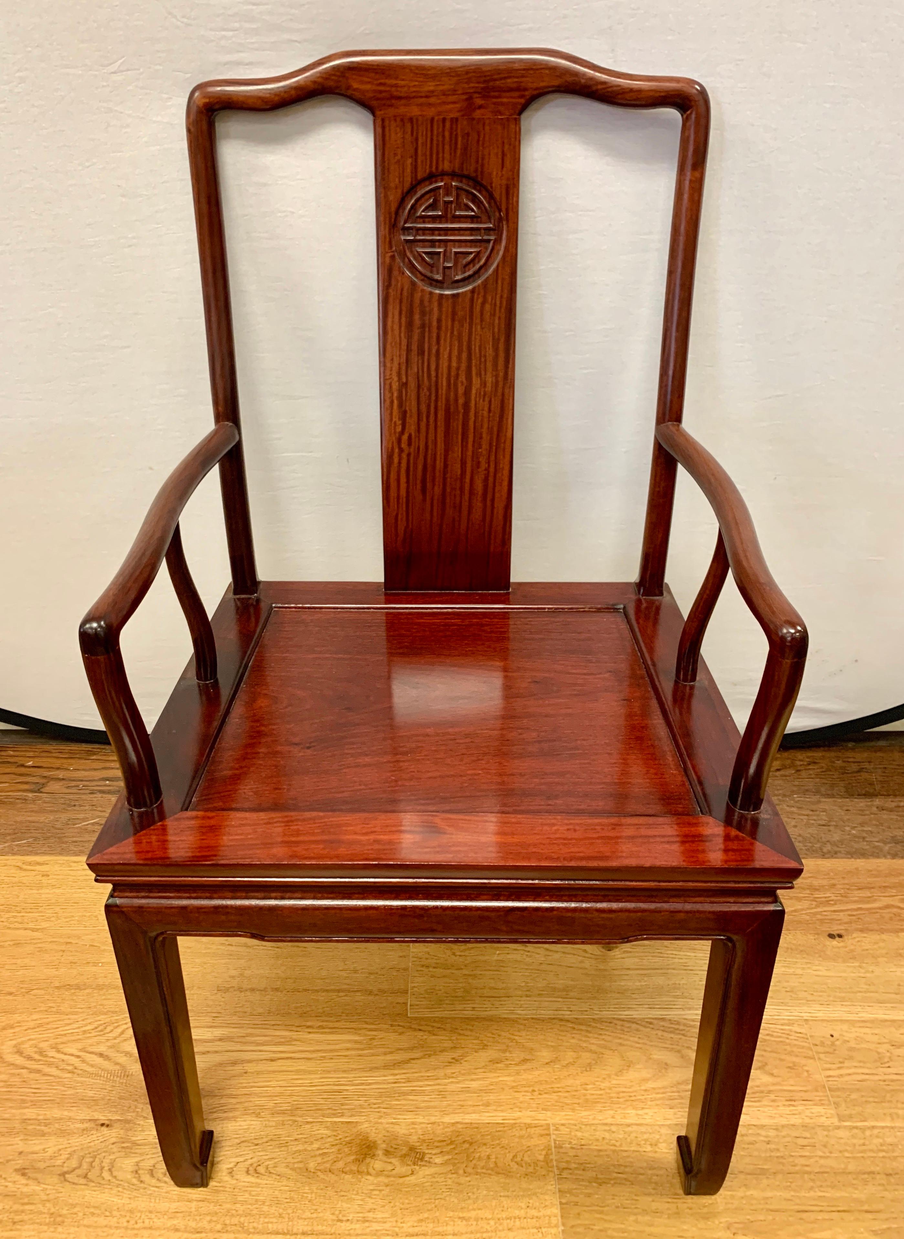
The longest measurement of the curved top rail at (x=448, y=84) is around 0.44 m.
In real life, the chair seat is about 0.57 m long.
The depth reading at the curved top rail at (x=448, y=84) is 1.30 m.
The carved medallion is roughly 0.10 m across.
